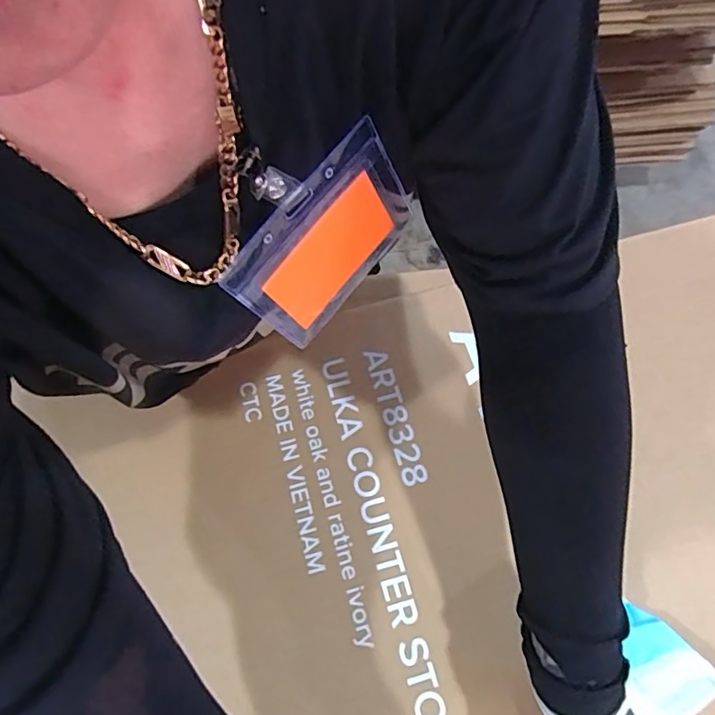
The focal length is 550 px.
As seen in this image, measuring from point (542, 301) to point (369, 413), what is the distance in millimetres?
225

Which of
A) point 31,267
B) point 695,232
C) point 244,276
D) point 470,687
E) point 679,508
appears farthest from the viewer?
point 695,232

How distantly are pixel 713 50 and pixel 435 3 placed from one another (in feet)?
4.743

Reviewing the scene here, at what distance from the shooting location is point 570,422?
0.312 metres

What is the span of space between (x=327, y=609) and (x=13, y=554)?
27.0 cm

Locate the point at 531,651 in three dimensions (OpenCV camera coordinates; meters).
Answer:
(0.107, 0.180, 0.335)

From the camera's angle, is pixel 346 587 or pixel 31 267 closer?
pixel 31 267

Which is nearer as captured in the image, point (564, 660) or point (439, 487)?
point (564, 660)

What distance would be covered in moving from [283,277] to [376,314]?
0.864ft

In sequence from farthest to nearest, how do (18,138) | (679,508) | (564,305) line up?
(679,508), (564,305), (18,138)

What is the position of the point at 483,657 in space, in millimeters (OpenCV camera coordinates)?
(94, 222, 406)

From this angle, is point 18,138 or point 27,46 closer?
point 27,46

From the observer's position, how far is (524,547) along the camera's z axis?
341 millimetres

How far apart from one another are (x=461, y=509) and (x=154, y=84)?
370 millimetres

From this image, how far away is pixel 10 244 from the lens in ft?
0.640

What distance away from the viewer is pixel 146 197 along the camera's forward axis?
0.789 feet

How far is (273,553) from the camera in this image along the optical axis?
1.438ft

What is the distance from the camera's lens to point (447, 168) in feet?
0.862

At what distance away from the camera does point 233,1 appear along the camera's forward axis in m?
0.188

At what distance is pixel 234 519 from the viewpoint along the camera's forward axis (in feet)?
1.474

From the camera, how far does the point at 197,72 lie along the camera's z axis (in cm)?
20.8

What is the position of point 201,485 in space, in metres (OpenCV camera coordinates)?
(-0.131, 0.107, 0.460)
